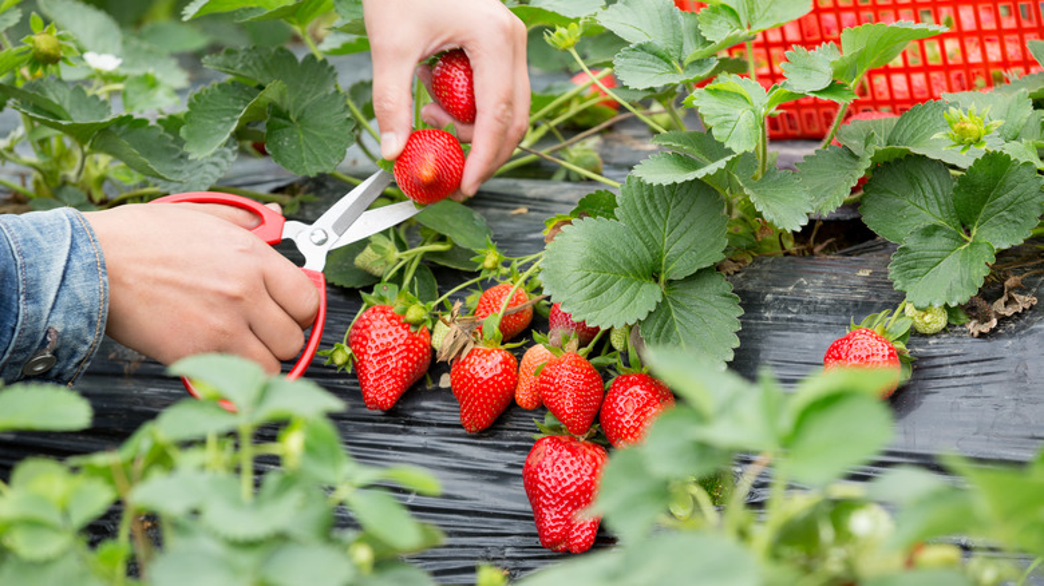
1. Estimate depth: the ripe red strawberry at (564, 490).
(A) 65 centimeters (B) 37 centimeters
A
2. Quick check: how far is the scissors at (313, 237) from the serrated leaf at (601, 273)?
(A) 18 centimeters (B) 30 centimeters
A
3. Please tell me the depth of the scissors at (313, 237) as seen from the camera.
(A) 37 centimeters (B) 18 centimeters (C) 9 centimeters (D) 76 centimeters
D
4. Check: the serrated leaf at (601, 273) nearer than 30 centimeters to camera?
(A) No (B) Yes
A
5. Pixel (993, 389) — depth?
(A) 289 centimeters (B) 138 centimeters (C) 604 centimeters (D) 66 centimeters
D
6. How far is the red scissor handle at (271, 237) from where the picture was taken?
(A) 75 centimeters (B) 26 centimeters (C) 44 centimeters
A
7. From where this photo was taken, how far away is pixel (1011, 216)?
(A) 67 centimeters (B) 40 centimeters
A
